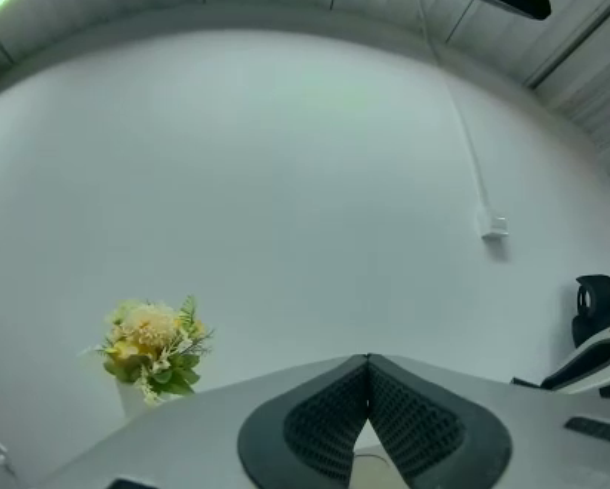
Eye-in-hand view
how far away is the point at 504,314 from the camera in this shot It's roughly 474 mm from the lens.
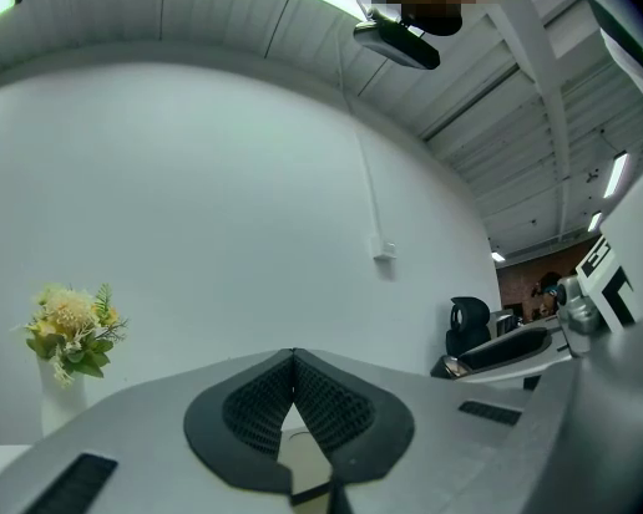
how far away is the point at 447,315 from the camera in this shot It's roughly 915 mm from the lens.
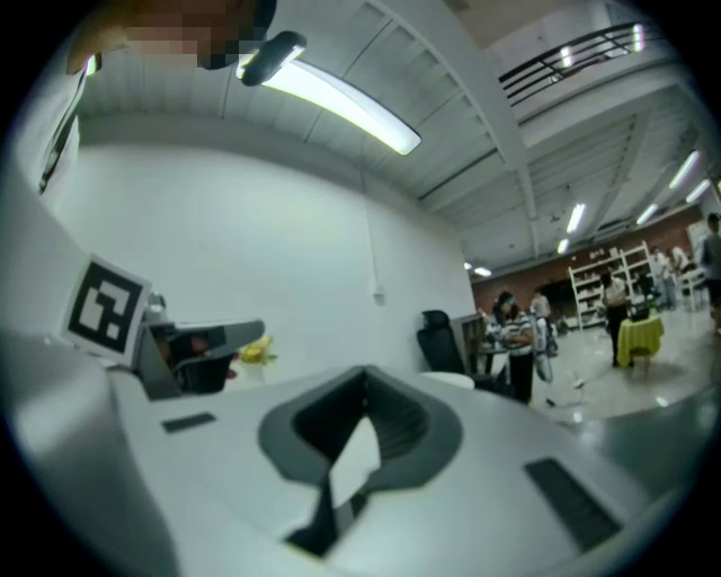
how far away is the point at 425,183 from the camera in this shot It's roughly 1804 mm from the lens.
